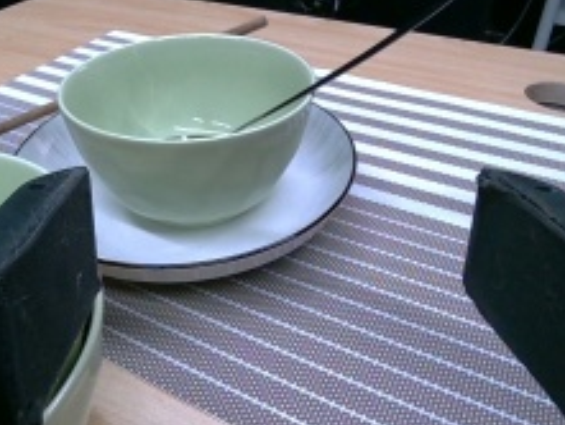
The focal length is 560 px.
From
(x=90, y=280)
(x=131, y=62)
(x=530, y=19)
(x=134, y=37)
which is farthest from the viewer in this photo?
(x=530, y=19)

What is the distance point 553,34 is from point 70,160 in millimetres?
1830

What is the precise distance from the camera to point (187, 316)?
0.24 metres

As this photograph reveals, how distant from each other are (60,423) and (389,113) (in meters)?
0.32

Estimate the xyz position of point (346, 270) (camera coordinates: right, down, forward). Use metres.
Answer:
(0.029, 0.027, 0.266)

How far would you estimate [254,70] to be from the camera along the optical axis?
0.985ft

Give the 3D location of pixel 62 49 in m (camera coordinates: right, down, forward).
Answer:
(-0.199, -0.147, 0.480)

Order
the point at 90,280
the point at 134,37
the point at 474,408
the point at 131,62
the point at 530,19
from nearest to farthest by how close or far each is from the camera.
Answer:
the point at 90,280
the point at 474,408
the point at 131,62
the point at 134,37
the point at 530,19

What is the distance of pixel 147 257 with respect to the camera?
25.7 centimetres

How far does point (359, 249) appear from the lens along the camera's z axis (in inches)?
10.90

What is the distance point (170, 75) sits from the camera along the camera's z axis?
31.0cm

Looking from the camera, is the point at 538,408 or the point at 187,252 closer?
the point at 538,408

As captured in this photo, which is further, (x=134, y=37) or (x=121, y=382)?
(x=134, y=37)

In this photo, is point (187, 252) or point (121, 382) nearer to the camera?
point (121, 382)

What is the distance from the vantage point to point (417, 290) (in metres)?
0.26

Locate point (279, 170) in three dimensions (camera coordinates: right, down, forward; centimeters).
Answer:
(-0.2, -2.0, 25.4)

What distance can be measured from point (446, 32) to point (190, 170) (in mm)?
1650

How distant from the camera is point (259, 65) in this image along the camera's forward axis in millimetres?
297

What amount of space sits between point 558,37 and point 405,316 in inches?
72.60

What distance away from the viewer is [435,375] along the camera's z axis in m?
0.22

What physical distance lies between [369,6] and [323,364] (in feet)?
6.45

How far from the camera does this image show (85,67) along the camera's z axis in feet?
0.89
